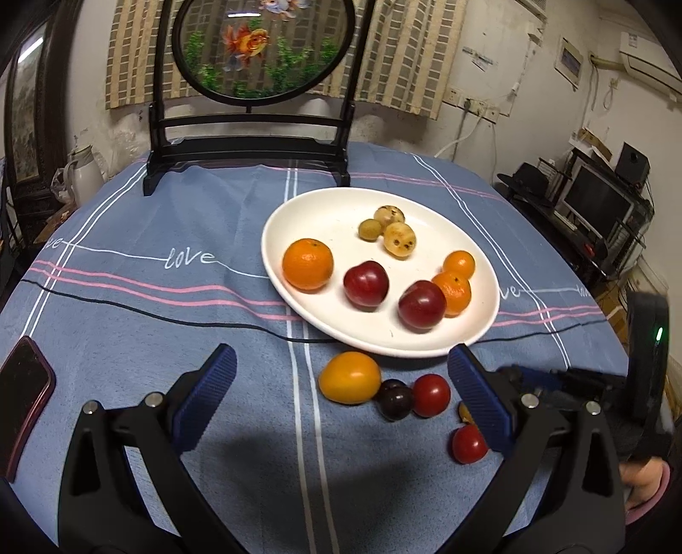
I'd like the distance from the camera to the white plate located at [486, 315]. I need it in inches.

Approx. 8.6 in.

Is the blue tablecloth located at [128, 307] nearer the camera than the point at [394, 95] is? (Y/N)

Y.

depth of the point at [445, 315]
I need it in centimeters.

Approx. 23.8 cm.

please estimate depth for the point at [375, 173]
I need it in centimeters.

Approx. 47.7 cm.

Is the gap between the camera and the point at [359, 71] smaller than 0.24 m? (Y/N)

N.

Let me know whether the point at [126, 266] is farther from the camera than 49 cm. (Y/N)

N.

